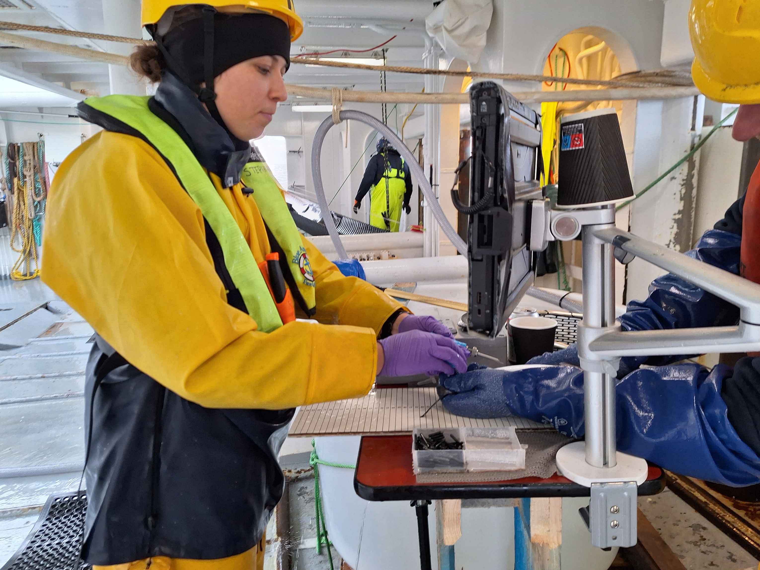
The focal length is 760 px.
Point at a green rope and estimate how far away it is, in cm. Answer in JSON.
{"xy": [679, 162], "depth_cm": 271.3}
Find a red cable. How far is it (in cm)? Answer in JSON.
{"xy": [349, 50], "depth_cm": 486.6}
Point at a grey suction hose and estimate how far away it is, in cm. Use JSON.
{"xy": [423, 186], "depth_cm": 239.7}
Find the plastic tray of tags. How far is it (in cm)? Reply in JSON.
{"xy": [470, 452], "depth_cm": 133.2}
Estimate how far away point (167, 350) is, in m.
1.259
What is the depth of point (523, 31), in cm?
270.3
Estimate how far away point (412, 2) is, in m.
3.363
